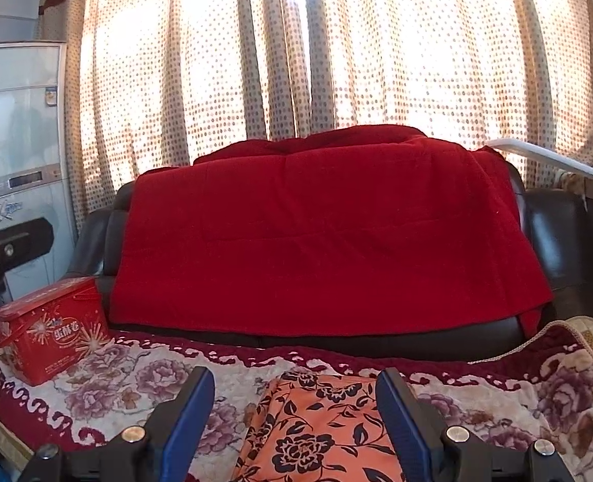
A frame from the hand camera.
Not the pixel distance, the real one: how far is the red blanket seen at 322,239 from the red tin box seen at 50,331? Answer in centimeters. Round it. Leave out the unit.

75

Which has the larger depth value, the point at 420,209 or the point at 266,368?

point at 420,209

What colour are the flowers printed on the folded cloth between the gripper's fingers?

The flowers printed on the folded cloth are black.

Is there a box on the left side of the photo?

Yes, there is a box on the left side.

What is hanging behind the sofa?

A patterned curtain is hanging behind the sofa.

